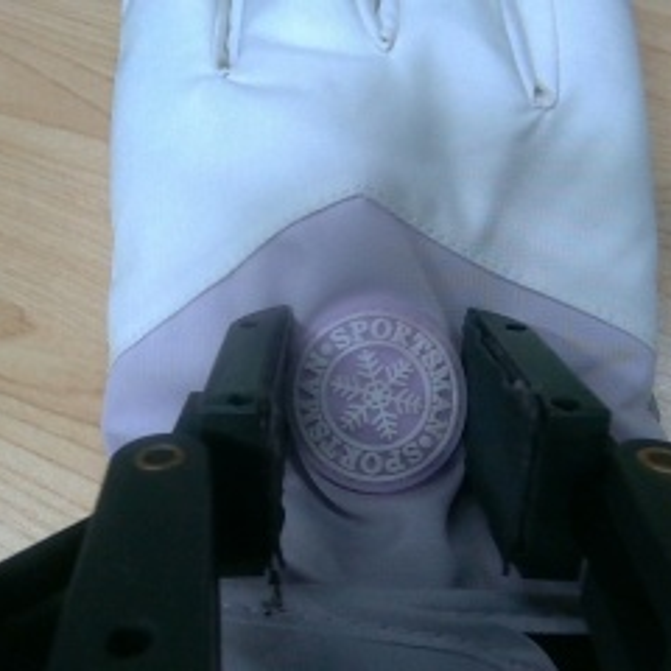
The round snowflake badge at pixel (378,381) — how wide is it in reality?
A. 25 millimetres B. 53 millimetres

A.

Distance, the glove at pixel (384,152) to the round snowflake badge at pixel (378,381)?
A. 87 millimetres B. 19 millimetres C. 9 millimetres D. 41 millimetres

D.

